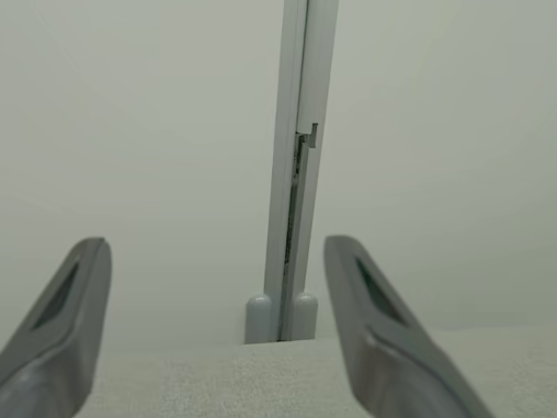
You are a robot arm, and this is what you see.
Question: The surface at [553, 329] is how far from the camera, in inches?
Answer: Roughly 22.3 inches.

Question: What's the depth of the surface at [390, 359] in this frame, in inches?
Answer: The depth is 3.0 inches.

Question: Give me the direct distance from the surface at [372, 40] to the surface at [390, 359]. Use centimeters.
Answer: It's about 71.1 centimeters.

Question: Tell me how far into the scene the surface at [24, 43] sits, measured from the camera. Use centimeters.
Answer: Maybe 62.4 centimeters.

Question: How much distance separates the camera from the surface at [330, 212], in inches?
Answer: About 31.9 inches from the camera.

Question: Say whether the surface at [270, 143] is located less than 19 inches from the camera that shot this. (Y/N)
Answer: N

